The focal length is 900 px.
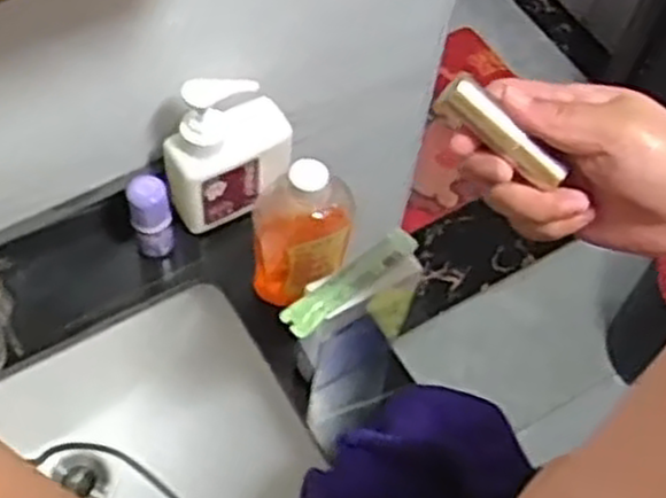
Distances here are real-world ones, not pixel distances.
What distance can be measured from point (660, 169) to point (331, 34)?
0.49m

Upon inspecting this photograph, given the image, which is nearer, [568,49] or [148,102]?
[148,102]

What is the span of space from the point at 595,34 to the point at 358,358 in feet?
5.42

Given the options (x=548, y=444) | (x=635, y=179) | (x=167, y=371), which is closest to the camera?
(x=635, y=179)

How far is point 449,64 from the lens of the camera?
6.793ft

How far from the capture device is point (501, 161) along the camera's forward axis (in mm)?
471

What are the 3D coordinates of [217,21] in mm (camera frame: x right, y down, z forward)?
(-99, -194, 765)

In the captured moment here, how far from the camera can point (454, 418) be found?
741mm

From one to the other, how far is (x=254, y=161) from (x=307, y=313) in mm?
223

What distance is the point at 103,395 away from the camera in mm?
935

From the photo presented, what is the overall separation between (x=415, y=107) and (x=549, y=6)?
4.369 ft

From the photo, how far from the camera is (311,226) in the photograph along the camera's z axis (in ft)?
2.52

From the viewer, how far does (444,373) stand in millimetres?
1809

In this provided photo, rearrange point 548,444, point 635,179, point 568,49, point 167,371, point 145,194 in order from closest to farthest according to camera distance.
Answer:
point 635,179 < point 145,194 < point 167,371 < point 548,444 < point 568,49

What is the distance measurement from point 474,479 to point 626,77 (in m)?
1.81

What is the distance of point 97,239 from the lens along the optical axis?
0.86 m

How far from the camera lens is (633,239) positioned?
483 millimetres

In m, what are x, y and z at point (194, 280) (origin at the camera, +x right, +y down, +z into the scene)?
(-0.133, 0.030, 0.864)

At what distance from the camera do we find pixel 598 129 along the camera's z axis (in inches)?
17.51

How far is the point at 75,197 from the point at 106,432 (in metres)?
0.27

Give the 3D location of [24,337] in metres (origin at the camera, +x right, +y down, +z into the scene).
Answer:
(-0.284, 0.082, 0.825)

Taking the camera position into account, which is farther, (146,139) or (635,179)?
(146,139)
